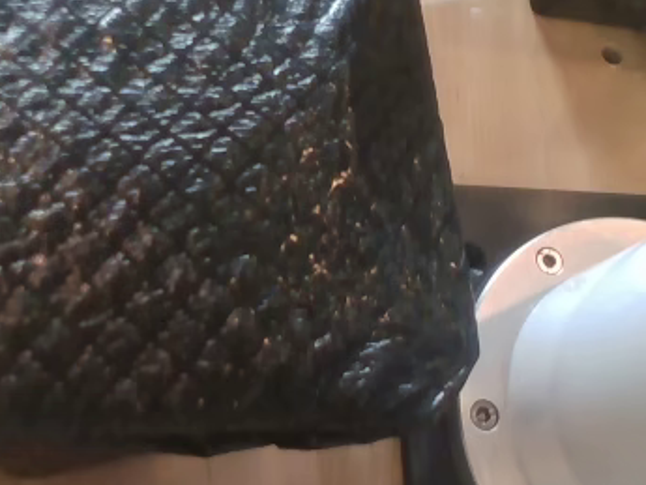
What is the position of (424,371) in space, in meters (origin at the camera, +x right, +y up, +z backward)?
(0.021, -0.027, -0.242)

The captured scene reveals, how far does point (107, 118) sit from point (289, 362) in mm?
62

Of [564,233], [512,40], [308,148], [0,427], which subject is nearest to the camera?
[0,427]

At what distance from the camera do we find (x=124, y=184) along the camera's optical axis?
8.87 inches

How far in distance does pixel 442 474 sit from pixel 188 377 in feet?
0.431

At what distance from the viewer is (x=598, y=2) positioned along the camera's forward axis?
1.283 ft

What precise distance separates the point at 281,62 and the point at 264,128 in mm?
18

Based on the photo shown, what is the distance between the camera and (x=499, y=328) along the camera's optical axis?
1.116 ft

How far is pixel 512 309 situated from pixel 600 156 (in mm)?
76

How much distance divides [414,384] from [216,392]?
1.69 inches

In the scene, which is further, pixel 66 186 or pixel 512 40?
pixel 512 40

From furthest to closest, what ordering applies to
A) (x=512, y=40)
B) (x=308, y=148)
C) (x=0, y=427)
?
(x=512, y=40) → (x=308, y=148) → (x=0, y=427)

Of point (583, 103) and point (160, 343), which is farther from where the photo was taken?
point (583, 103)

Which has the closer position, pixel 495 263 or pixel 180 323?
pixel 180 323

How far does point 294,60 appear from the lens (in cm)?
25.1

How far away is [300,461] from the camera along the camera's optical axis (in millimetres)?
325

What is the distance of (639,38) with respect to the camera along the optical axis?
41.1 centimetres

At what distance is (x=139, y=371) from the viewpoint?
219 millimetres

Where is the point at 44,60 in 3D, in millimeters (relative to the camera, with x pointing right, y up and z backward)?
(-57, 37, -231)

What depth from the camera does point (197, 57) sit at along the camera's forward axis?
243mm

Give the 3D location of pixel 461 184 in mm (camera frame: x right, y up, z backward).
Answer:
(44, 19, -370)

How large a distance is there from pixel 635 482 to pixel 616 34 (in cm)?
18.6

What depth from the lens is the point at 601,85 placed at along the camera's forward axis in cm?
40.0
